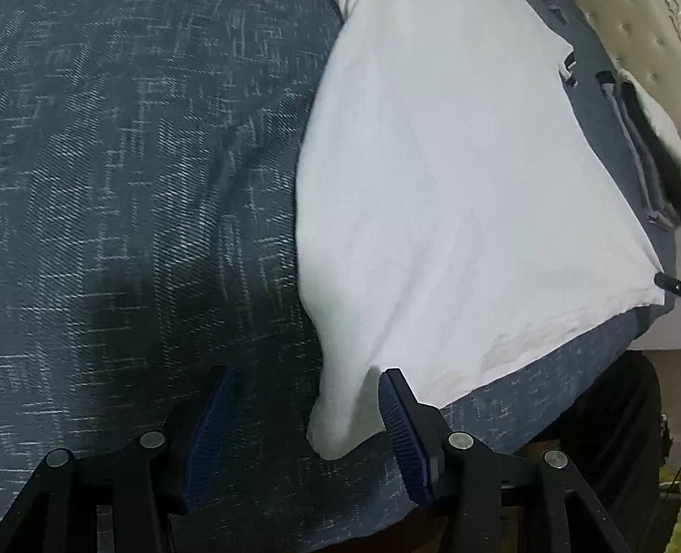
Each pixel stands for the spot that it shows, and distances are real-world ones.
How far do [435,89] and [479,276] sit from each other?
12.6cm

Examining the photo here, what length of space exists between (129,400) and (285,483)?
7.1 centimetres

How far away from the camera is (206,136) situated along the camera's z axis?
0.128 metres

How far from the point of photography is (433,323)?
0.533 ft

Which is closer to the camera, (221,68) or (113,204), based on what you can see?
(113,204)

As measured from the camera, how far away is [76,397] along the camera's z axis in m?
0.089

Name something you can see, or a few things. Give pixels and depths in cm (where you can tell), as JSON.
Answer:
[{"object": "white polo shirt", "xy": [443, 172], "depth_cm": 18.4}, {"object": "blue bedspread", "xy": [84, 183], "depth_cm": 10.1}, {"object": "padded headboard", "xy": [664, 18]}]

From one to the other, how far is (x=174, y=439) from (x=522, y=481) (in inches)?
3.50

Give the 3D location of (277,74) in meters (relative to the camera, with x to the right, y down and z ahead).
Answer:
(-0.030, -0.104, 0.151)

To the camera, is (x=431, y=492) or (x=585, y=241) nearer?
(x=431, y=492)

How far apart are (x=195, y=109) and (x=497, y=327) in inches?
7.72

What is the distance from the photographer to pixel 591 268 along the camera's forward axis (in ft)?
0.921

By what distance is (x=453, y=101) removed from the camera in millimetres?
207

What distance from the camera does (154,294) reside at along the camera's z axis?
0.110 m

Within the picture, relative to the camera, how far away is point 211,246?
12.3cm

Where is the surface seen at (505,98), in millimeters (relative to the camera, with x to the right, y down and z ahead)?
(152, -158, 251)

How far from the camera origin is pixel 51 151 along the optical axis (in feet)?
0.307

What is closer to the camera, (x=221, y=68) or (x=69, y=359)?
(x=69, y=359)
